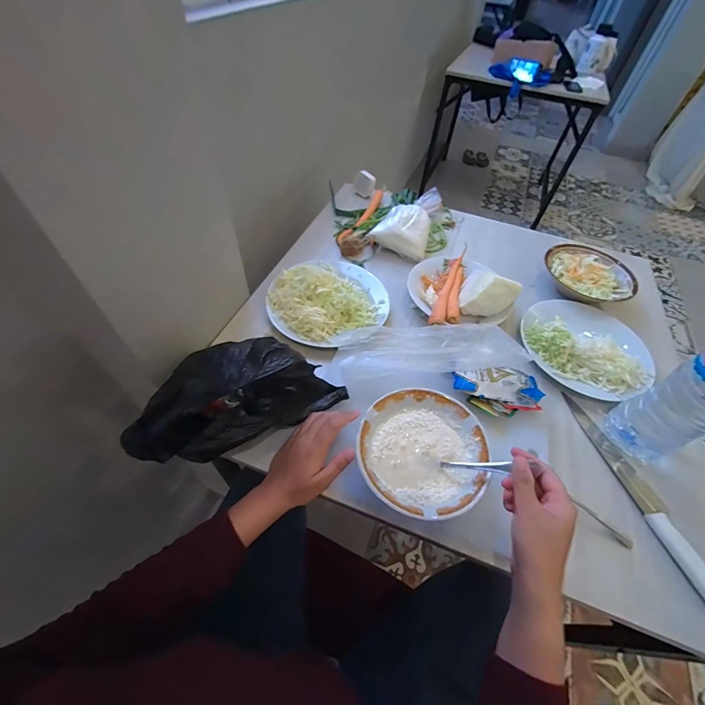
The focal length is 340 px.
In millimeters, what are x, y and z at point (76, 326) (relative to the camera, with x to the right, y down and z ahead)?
(-424, -39, 521)

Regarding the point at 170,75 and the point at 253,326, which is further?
the point at 253,326

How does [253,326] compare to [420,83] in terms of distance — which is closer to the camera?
[253,326]

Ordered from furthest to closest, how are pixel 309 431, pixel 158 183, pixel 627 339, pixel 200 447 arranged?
pixel 627 339 > pixel 158 183 > pixel 309 431 > pixel 200 447

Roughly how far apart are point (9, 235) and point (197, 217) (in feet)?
0.97

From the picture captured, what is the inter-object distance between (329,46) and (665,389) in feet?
3.58

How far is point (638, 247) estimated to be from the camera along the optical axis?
7.247 feet

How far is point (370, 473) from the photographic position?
0.41 m

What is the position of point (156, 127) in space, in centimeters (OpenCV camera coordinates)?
(-26.4, -30.4, 45.7)

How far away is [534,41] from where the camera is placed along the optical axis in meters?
1.65

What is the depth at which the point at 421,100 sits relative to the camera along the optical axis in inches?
80.05

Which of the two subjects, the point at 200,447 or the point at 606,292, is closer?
the point at 200,447

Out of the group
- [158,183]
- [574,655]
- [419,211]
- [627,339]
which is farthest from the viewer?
[574,655]

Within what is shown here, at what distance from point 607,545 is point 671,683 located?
936 millimetres

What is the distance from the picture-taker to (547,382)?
57.2 cm

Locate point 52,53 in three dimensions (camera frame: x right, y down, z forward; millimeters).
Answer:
(-254, -253, 287)

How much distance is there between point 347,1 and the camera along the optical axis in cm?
89.2

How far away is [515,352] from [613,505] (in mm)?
244

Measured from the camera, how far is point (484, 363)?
52.7cm

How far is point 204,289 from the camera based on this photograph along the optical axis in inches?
26.98

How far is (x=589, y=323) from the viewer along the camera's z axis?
65.0 cm

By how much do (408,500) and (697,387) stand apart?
36.2 cm

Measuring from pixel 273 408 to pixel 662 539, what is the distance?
0.53 meters
